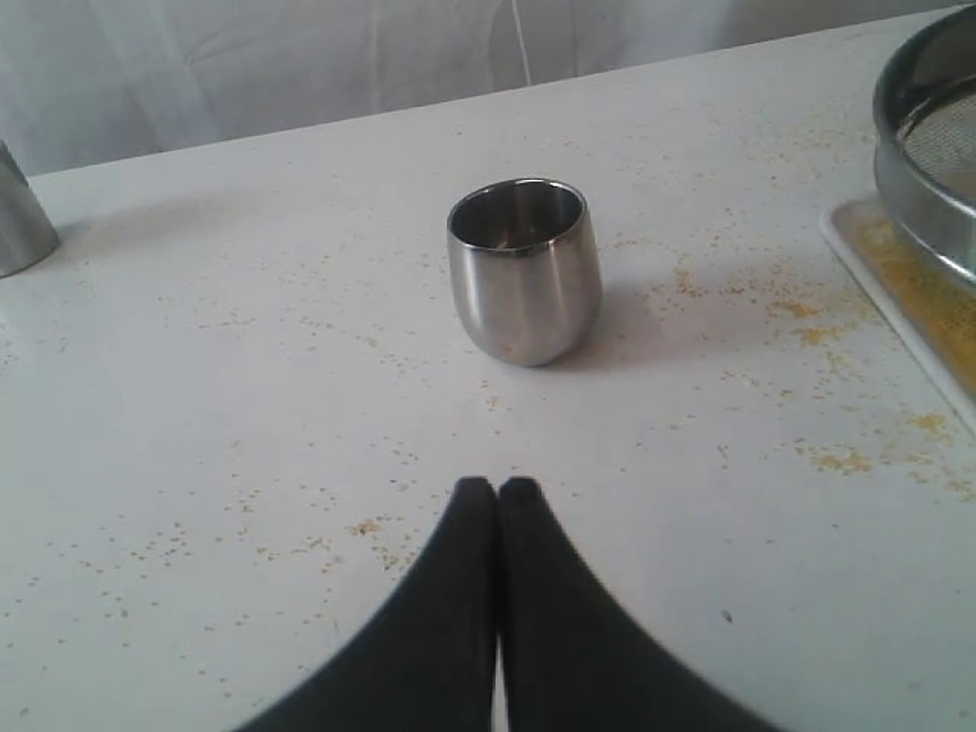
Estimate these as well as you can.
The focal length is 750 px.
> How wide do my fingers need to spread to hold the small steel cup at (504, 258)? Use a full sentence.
The small steel cup at (504, 258) is approximately 0.069 meters in width.
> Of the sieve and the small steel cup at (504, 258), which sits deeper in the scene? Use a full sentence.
Between the sieve and the small steel cup at (504, 258), the greater distance from the camera belongs to the sieve.
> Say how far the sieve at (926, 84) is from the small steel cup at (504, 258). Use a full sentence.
The sieve at (926, 84) and the small steel cup at (504, 258) are 0.261 meters apart.
